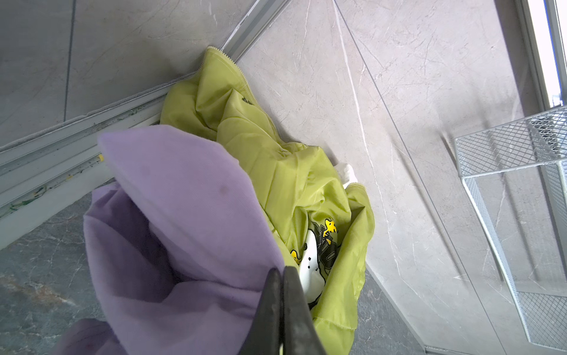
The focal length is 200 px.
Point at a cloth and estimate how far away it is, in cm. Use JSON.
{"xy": [211, 106], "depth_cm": 30.7}
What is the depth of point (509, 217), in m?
0.397
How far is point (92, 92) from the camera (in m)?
0.234
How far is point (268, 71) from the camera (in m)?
0.421
